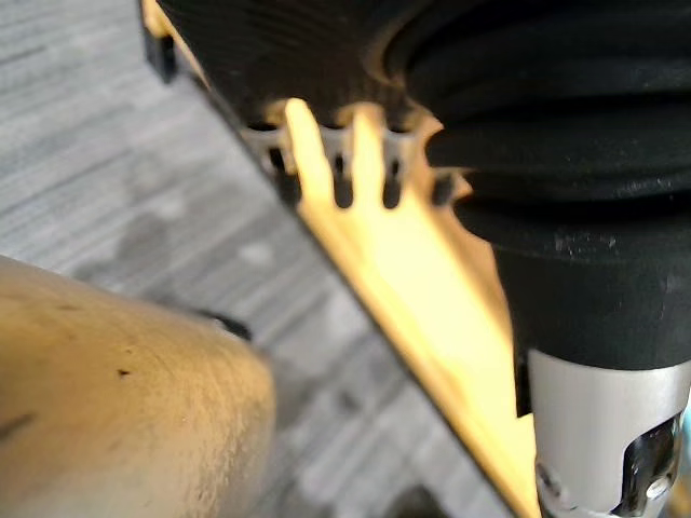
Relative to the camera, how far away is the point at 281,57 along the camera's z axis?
84 millimetres

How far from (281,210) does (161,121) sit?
230 millimetres

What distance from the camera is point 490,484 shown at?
0.703 metres

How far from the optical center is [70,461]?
0.049m

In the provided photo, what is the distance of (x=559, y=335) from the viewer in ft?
0.209

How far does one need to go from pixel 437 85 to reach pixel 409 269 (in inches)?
16.48

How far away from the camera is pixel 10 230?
0.437 meters

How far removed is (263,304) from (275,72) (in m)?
0.493

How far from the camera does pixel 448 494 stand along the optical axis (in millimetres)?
659

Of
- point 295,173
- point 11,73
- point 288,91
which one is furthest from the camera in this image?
point 11,73

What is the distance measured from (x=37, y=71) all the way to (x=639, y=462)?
73.6 cm

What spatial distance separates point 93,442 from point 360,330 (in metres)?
0.568

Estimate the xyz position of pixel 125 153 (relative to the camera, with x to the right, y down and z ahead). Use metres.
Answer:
(-0.351, -0.178, 0.501)

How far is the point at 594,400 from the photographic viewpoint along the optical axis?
6.4 cm

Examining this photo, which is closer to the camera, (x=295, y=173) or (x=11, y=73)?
(x=295, y=173)

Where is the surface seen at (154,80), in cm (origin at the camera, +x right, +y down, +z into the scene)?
(-32.4, -30.7, 53.0)

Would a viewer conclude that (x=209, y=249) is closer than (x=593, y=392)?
No

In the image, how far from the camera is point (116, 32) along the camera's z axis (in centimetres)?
51.6

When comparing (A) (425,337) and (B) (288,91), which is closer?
(B) (288,91)

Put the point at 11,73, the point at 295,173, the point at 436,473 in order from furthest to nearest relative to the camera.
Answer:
1. the point at 436,473
2. the point at 11,73
3. the point at 295,173

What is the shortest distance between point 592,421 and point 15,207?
646 mm

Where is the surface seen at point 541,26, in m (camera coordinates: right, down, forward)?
(0.025, -0.032, 0.043)

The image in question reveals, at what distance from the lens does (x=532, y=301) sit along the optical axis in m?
0.065
